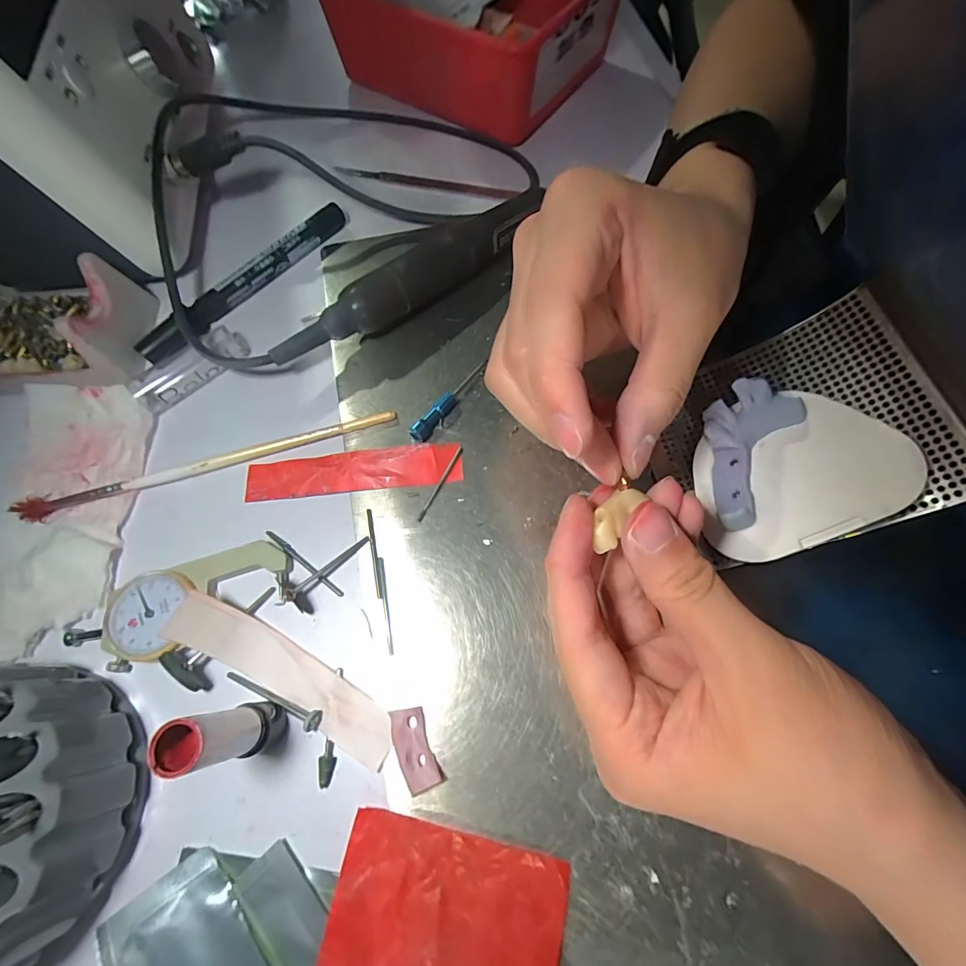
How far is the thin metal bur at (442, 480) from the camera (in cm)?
22.8
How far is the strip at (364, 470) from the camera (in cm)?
23.1
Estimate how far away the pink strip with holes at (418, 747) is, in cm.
18.5
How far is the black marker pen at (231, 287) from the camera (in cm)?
27.3
